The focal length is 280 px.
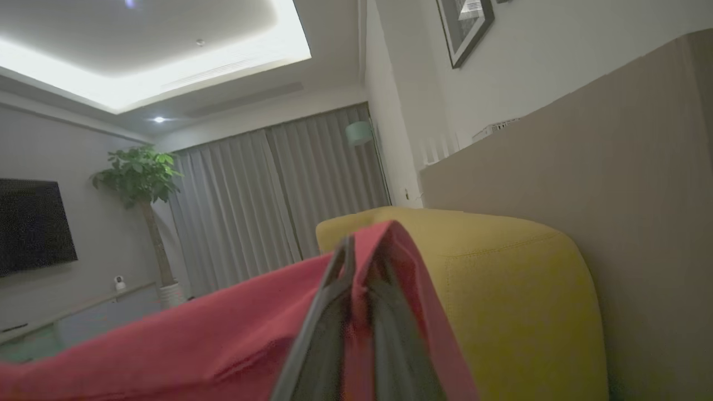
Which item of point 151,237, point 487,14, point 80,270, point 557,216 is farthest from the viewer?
point 151,237

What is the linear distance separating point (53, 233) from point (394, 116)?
9.682 ft

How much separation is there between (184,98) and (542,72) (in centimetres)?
353.0

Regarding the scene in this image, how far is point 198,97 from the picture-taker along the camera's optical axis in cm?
313.5

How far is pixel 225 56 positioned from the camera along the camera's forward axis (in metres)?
2.755

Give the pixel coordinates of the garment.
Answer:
[195, 340]

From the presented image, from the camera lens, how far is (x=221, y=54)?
270.4cm

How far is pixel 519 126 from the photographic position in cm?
63.9

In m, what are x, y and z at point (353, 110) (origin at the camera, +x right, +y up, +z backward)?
(-0.042, 1.545, -3.761)

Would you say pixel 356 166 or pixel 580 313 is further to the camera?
pixel 356 166

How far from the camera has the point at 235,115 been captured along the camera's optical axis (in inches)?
146.14

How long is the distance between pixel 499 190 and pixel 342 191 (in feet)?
10.028

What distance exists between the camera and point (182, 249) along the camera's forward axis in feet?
12.581

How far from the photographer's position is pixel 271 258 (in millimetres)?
3816

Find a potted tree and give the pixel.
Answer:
[140,184]

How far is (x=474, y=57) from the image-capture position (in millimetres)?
1259

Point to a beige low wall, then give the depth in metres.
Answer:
(613, 167), 0.422 metres

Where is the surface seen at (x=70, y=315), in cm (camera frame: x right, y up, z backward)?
(-208.0, -67.3, -189.2)

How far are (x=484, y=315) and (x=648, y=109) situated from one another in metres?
0.377

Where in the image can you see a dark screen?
(33,223)

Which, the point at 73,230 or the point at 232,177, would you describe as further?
the point at 232,177
